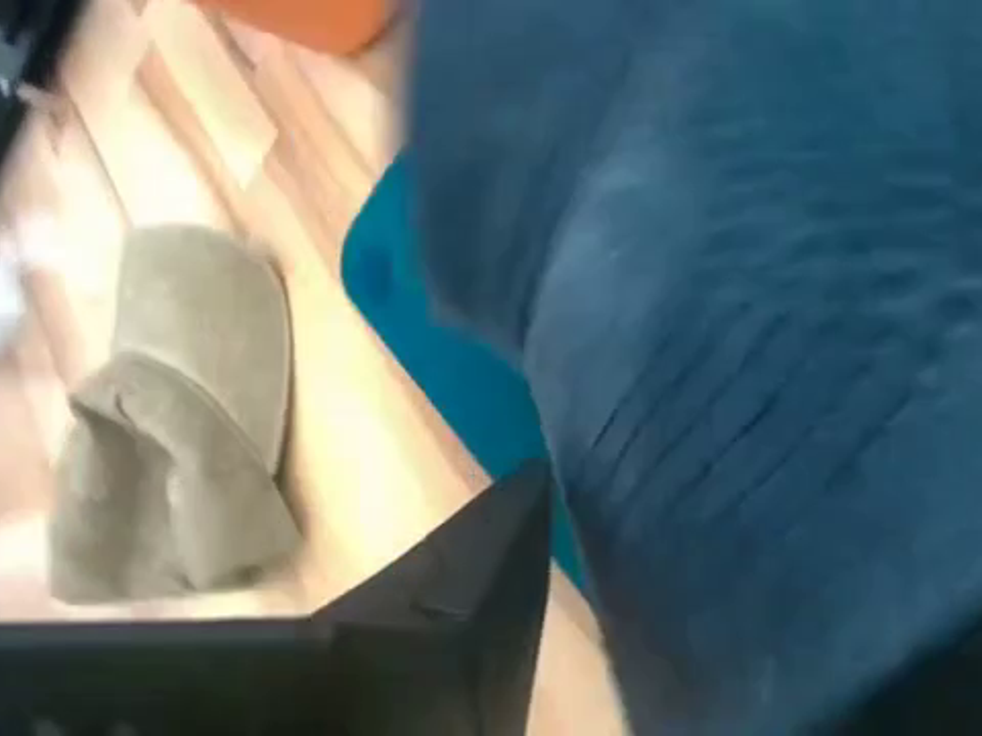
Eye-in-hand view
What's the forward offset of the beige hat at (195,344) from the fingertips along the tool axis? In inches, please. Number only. 8.8
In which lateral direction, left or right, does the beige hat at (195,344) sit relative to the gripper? left
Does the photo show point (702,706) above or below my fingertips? below
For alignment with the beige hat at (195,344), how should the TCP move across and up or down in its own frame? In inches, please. left 8.2 and down 1.9
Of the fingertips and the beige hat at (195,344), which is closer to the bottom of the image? the fingertips
